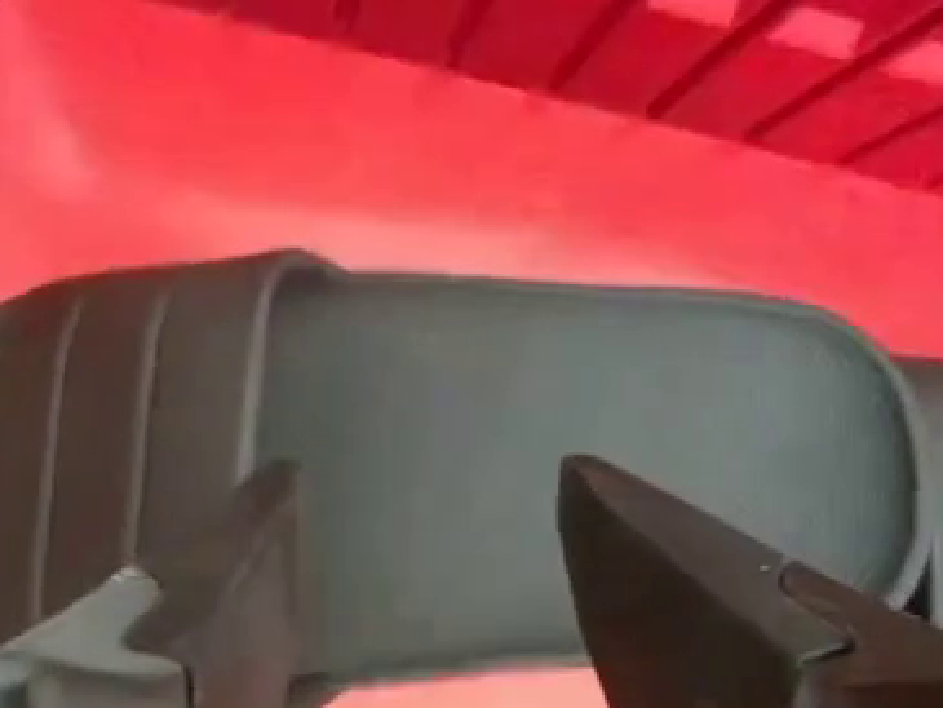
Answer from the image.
Prompt: Does the black slide seen at [559, 427] lie closer than 2 inches to the tips of the claw?
Response: no

